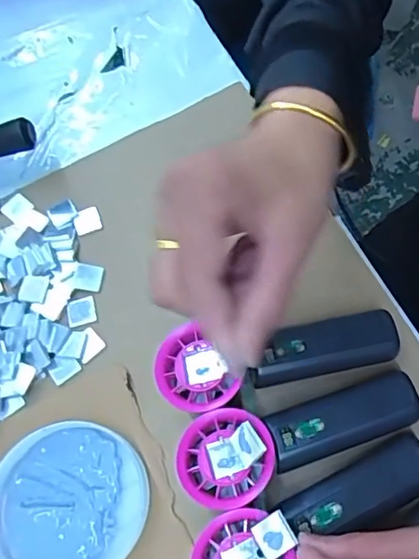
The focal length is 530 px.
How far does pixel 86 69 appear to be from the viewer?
1.723ft

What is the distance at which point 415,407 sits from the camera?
1.057 ft

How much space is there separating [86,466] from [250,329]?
0.628ft

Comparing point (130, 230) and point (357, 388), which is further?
point (130, 230)

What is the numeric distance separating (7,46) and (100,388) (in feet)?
1.151

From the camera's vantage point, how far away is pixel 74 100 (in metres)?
0.507

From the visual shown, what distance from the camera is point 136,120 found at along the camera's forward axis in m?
0.485

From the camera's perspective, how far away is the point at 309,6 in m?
0.296

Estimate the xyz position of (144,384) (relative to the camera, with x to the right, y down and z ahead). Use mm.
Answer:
(-42, 75, 390)

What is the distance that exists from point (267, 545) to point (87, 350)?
0.194 m

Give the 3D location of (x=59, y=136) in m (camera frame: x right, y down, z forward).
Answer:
(-0.123, -0.122, 0.493)

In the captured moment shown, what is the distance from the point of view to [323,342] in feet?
1.130

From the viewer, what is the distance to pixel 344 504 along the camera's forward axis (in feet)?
1.007

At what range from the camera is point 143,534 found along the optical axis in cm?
35.7

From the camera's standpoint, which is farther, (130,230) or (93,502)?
(130,230)

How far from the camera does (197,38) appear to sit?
50.5cm

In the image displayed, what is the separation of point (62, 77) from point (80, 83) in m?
0.017

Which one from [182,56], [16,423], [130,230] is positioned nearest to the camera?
[16,423]

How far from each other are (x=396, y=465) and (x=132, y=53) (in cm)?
42.5

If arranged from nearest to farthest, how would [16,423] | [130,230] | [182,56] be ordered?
[16,423]
[130,230]
[182,56]

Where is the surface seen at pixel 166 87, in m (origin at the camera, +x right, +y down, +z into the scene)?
(-0.033, -0.171, 0.495)

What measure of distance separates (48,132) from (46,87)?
1.93 inches
